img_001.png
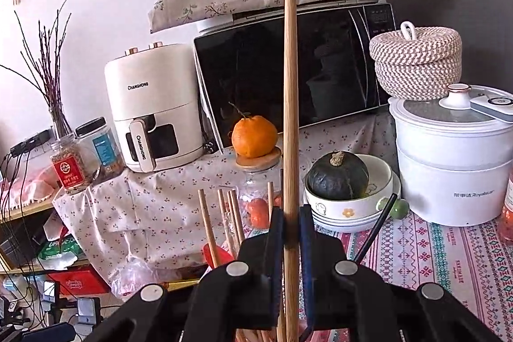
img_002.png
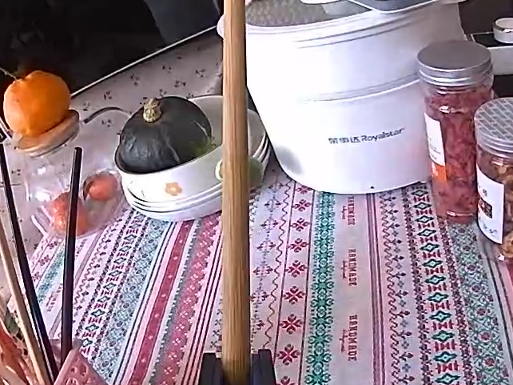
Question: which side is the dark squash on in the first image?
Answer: right

